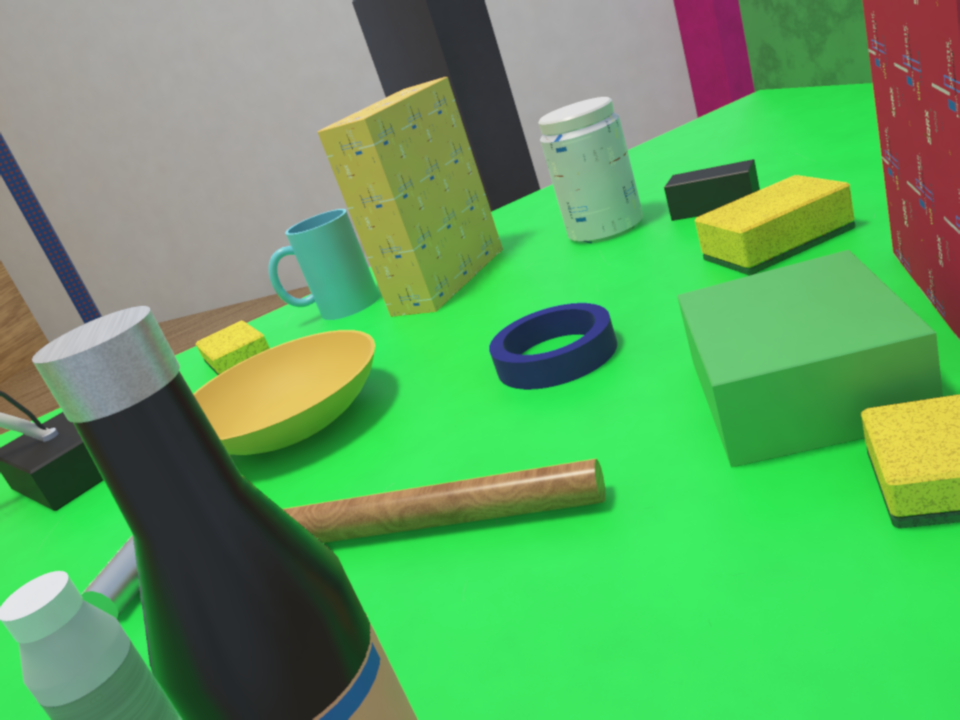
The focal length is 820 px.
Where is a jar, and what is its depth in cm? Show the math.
Pixel: (591, 170)
Opposite edges: (572, 104), (611, 238)
Size in the image = √((611 − 572)² + (238 − 104)²) = 140 px
True size ≈ 14.4 cm
Depth = focal length × true size / size in the image = 820 × 14.4 / 140 = 84.3 cm
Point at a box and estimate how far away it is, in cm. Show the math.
Pixel: (709, 188)
Opposite edges: (666, 199), (758, 181)
Size in the image = √((758 − 666)² + (199 − 181)²) = 94 px
True size ≈ 9.2 cm
Depth = focal length × true size / size in the image = 820 × 9.2 / 94 = 80.3 cm
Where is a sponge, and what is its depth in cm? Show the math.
Pixel: (231, 346)
Opposite edges: (204, 359), (259, 332)
Size in the image = √((259 − 204)² + (359 − 332)²) = 61 px
True size ≈ 6.3 cm
Depth = focal length × true size / size in the image = 820 × 6.3 / 61 = 84.7 cm
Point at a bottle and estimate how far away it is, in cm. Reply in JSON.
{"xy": [79, 656], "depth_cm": 35.3}
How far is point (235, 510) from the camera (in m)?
0.220
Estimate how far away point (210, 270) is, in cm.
407.2
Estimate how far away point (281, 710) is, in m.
0.222
